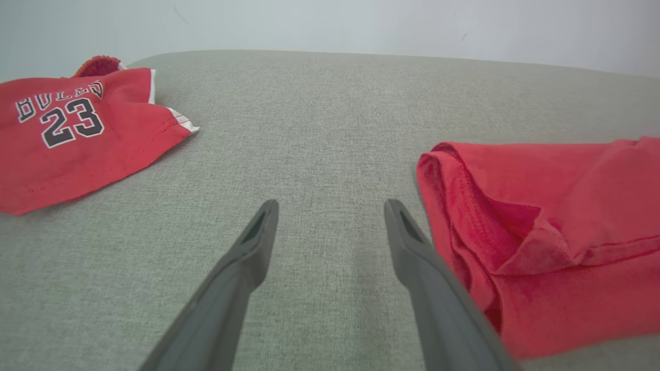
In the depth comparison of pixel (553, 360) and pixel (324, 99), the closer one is pixel (553, 360).
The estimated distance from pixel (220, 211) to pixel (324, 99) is 5.9 in.
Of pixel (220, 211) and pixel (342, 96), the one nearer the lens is pixel (220, 211).
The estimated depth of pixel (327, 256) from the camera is 5.8 in.
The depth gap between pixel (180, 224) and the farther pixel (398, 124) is 2.7 in.
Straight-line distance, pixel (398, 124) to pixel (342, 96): 2.6 in.
